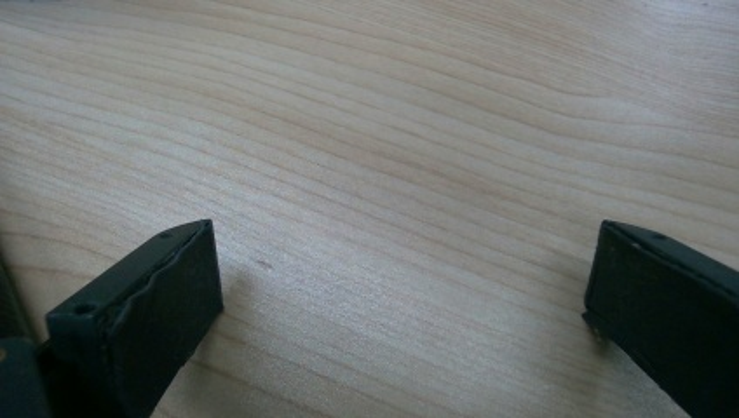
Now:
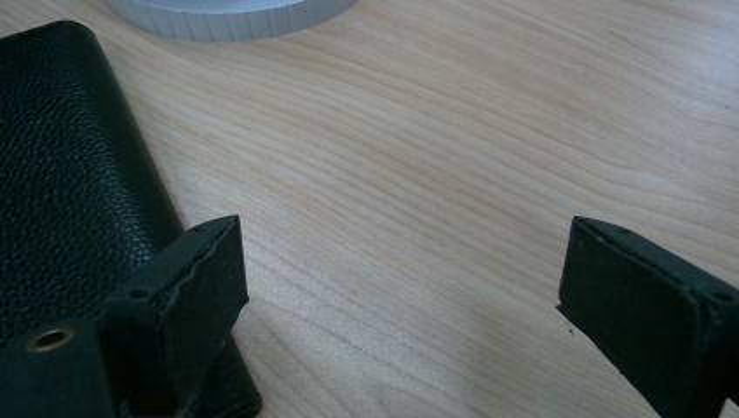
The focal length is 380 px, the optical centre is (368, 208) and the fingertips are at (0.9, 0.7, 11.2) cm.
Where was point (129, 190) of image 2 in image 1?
out of view
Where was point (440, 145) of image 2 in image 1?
[350, 97]
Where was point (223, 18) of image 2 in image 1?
out of view
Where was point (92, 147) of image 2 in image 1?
out of view
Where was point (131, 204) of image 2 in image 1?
out of view
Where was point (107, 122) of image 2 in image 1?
out of view
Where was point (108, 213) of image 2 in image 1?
out of view
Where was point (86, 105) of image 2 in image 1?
out of view
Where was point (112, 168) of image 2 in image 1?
out of view
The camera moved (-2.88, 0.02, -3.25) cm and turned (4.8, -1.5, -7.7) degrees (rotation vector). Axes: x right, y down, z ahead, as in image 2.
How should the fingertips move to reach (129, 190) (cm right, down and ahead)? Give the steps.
In image 1: out of view, so can't triangulate
Depth ~ 12.3 cm
Right of the camera = (x - centre x) * depth / focal length = (129 - 368) * 12.3 / 380 = -7.7 cm
Down from the camera = (y - centre y) * depth / focal length = (190 - 208) * 12.3 / 380 = -0.6 cm
From the fingertips = (right, down, depth) - fingertips = (-7.7, -0.6, 12.3) - (0.9, 0.7, 11.2) = (-8.6, -1.3, 1.1) cm
Between the fingers? no
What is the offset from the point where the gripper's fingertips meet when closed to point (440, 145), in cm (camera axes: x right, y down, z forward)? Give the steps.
In image 1: (350, 97)
Lens distortion: small
With the camera's turn undone = (350, 97) rotated by (-4.8, 1.5, 7.7) degrees = (373, 130)
Disparity in x = 373 - 440 = -67 px
Pixels from centre = 373 - 368 = 5 px
Depth = (focal length * move right - pixels from centre * move ahead) / disparity = (380 * (-2.88) - 5 * (-3.25)) / (-67) = (-1094.4 - (-16.25)) / (-67) = -1078.15 / (-67) = 16.1 cm
Right of the camera = (x - centre x) * depth / focal length = (440 - 368) * 16.1 / 380 = 3.1 cm
Down from the camera = (y - centre y) * depth / focal length = (145 - 208) * 16.1 / 380 = -2.7 cm
From the fingertips = (right, down, depth) - fingertips = (3.1, -2.7, 16.1) - (0.9, 0.7, 11.2) = (2.2, -3.4, 4.9) cm
Between the fingers? no
